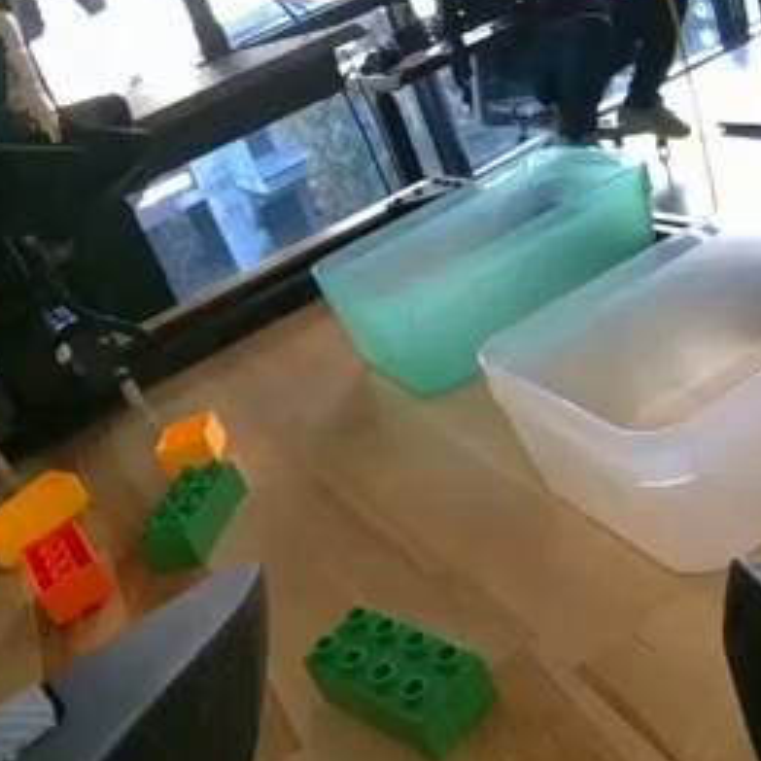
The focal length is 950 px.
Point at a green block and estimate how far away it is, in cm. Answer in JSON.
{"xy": [395, 677], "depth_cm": 31.2}
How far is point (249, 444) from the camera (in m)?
0.56
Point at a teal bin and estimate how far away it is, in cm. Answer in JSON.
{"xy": [462, 269], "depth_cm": 51.0}
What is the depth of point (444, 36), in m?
2.47
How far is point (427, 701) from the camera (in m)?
0.30
